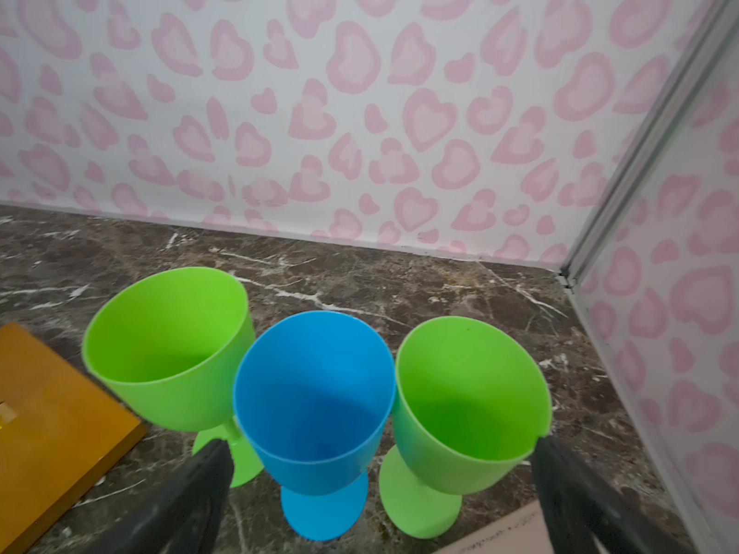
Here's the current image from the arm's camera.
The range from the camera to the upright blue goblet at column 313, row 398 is 22.7 centimeters.
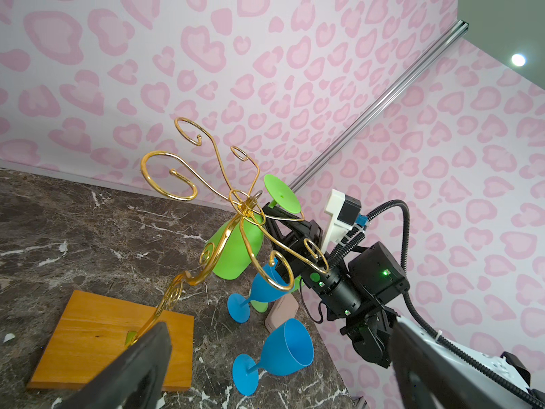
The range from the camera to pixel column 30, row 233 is 39.3 centimeters.
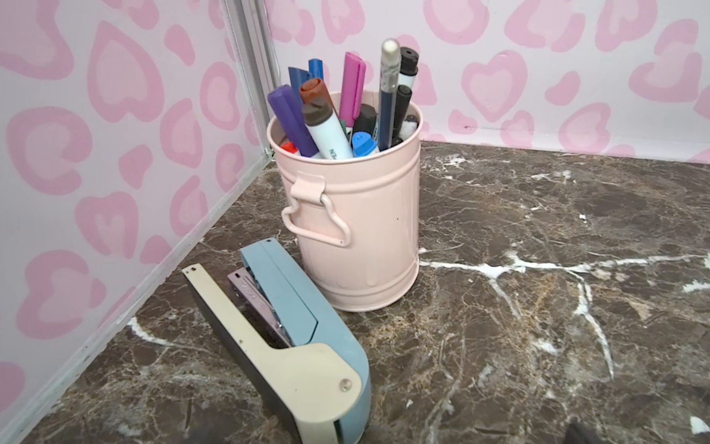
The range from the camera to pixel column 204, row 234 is 34.0 centimeters.
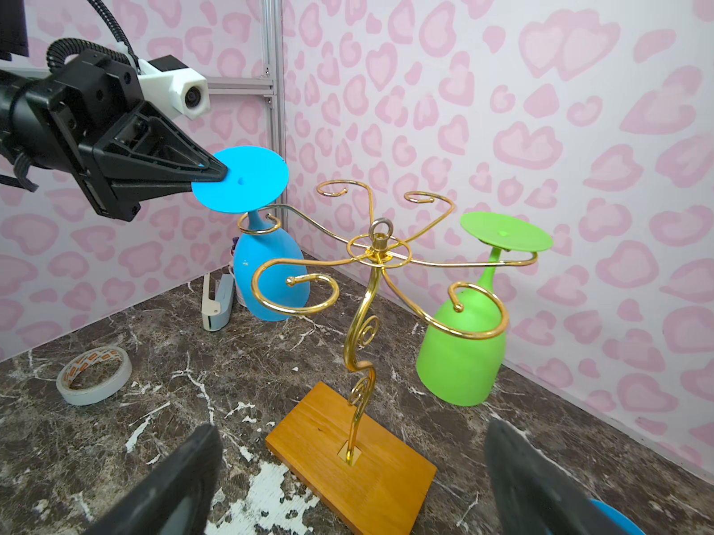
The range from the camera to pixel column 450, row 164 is 57.9 centimeters.
